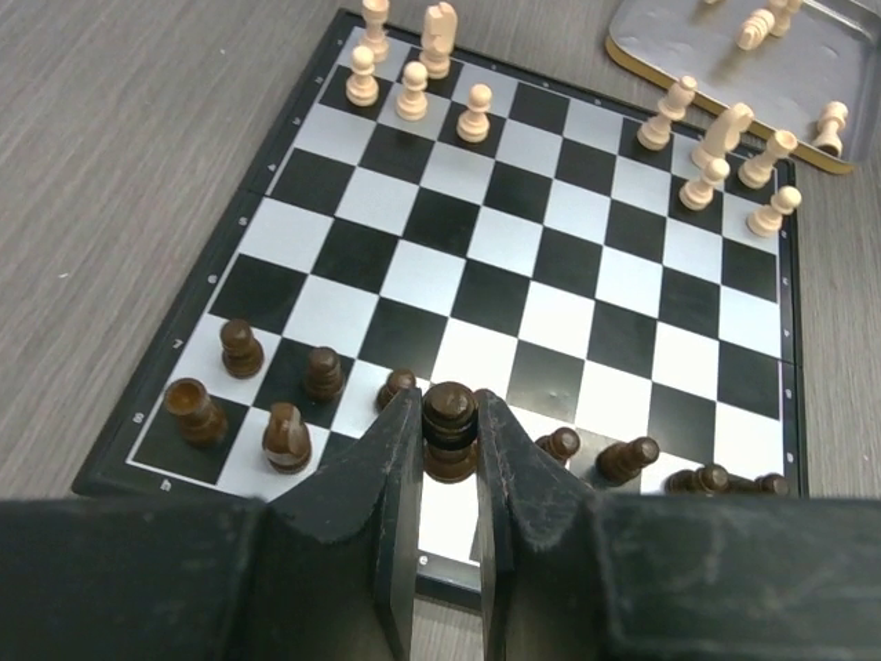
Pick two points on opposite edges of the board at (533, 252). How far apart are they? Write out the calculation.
Real span ≈ 29.8 cm
Opposite edges: (202, 256), (795, 250)
Span in pixels = sqrt((795 - 202)^2 + (256 - 250)^2) = 593 px
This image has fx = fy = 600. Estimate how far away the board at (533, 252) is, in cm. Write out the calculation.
Distance = focal length * real span / span in pixels = 600 * 29.8 / 593 = 30.2 cm
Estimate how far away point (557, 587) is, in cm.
4.5
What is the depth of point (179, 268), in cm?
26.5
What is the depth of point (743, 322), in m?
0.29
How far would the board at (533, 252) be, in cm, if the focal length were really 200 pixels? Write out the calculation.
Distance = focal length * real span / span in pixels = 200 * 29.8 / 593 = 10.1 cm
